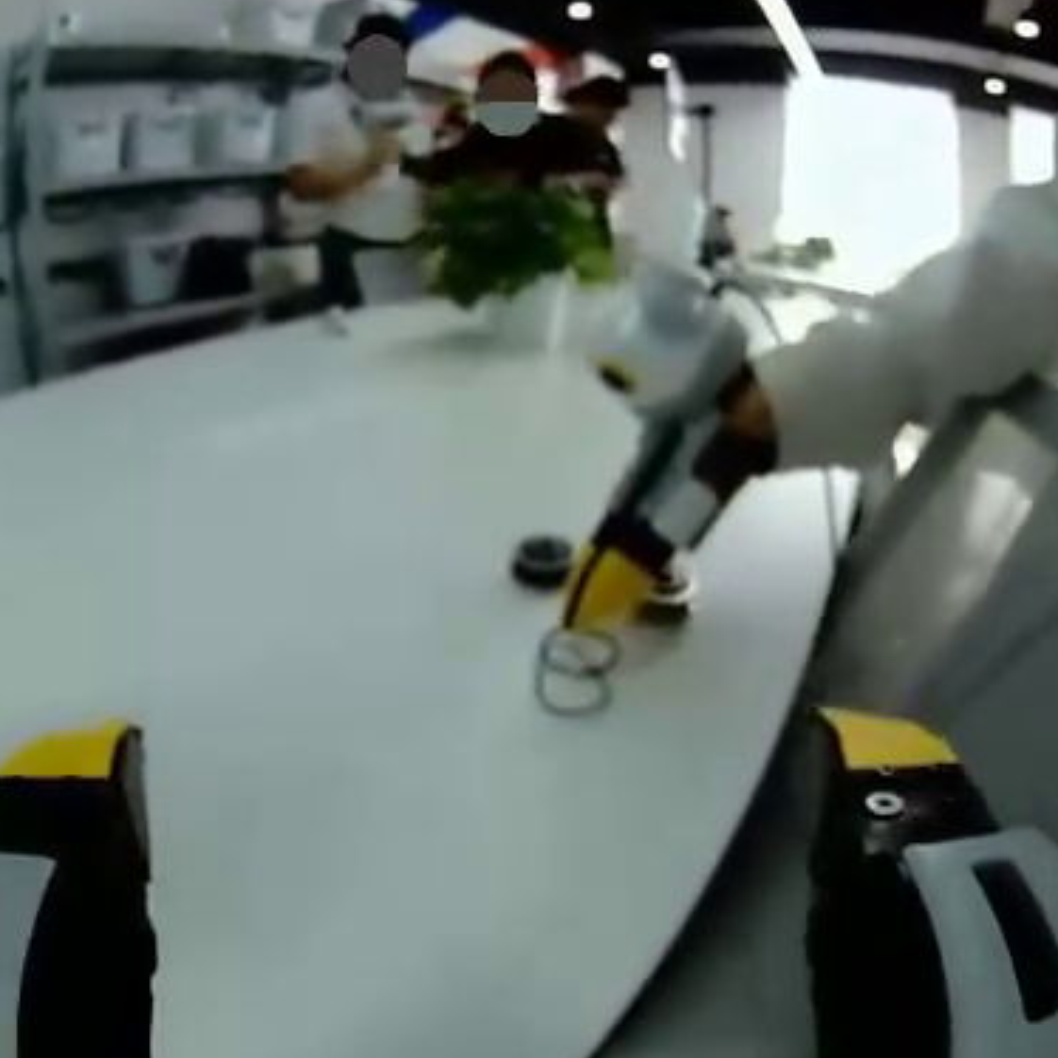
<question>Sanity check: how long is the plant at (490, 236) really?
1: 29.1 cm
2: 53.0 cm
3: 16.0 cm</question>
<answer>1</answer>
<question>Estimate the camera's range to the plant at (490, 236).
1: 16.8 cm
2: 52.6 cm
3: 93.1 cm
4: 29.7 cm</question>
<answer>3</answer>
